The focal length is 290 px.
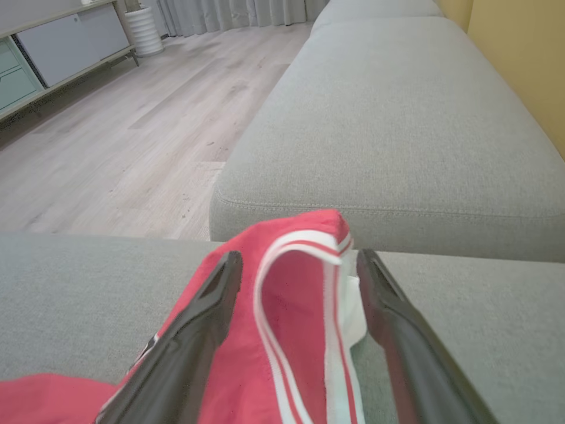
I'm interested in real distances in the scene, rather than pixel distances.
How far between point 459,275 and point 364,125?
0.314 m

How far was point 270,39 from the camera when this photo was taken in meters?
2.704

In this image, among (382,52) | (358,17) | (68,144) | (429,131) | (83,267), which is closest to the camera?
(83,267)

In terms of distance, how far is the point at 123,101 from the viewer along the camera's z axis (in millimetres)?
2001

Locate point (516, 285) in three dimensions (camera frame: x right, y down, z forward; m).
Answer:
(0.210, 0.065, 0.244)

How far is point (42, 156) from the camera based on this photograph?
1540 mm

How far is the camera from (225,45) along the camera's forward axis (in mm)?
2800

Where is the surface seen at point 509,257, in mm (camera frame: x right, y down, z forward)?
(299, 59, 360)

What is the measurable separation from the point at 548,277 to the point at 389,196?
19.4 cm

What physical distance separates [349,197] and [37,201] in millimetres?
1371

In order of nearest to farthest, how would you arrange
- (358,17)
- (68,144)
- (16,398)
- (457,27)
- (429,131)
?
(16,398) → (429,131) → (457,27) → (358,17) → (68,144)

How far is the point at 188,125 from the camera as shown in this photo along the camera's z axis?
154.1 cm

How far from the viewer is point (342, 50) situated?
84.7cm

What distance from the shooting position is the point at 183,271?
1.007ft

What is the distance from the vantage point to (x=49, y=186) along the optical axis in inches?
50.95

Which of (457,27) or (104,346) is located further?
(457,27)

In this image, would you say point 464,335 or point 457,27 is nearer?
point 464,335

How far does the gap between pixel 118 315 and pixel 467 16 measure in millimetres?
1438

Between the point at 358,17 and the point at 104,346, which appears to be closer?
the point at 104,346

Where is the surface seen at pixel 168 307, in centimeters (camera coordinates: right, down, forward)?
(-10.6, 8.9, 26.7)

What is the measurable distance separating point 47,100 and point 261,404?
116.01 inches

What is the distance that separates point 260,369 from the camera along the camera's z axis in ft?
0.543

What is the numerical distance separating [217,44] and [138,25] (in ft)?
2.288
